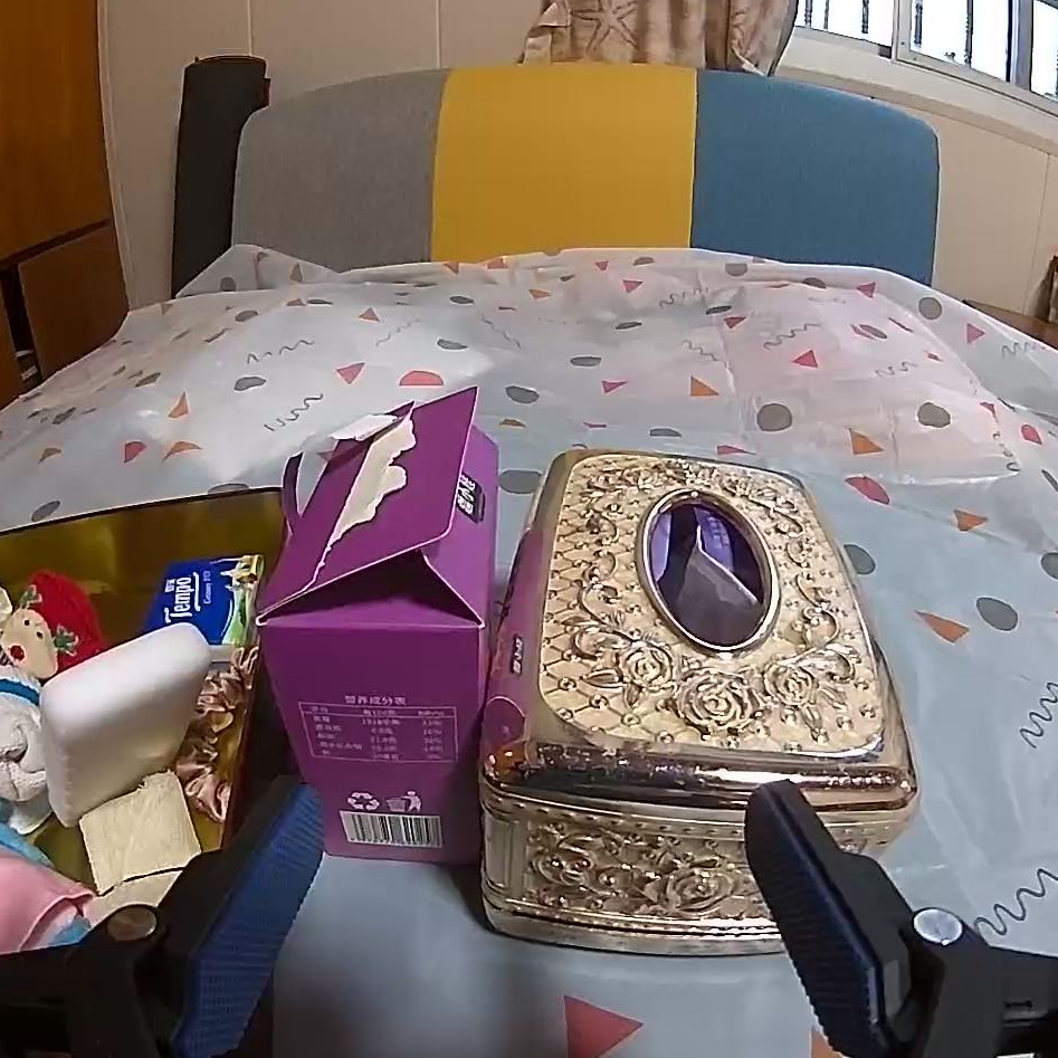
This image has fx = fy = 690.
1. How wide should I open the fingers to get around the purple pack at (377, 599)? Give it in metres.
Roughly 0.060 m
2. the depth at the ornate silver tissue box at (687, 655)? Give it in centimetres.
Roughly 18.3 cm
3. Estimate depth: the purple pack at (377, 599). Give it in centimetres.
Roughly 17.4 cm
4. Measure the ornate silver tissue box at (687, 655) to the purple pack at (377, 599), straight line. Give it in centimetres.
Roughly 8.4 cm
